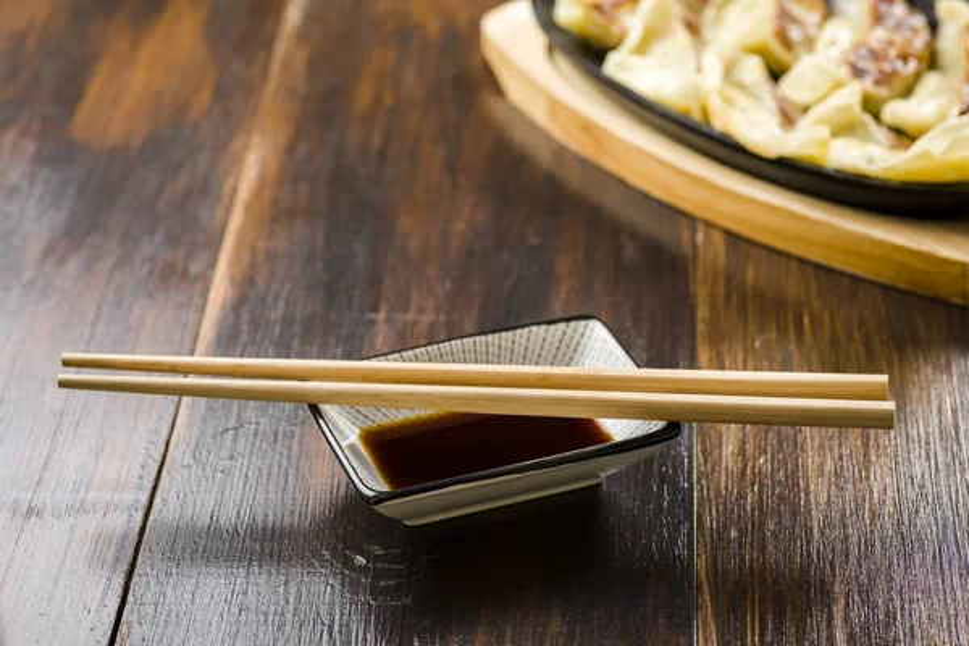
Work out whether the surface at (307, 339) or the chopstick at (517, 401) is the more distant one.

surface at (307, 339)

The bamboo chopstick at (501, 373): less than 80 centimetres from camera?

Yes

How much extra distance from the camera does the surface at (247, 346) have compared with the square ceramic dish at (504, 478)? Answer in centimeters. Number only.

11.5

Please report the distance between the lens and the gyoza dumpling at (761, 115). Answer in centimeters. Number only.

67.3

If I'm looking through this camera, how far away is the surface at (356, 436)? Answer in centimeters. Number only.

55.3

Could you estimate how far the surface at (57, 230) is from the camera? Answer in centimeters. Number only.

69.7

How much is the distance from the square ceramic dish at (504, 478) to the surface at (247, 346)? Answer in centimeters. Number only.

14.8

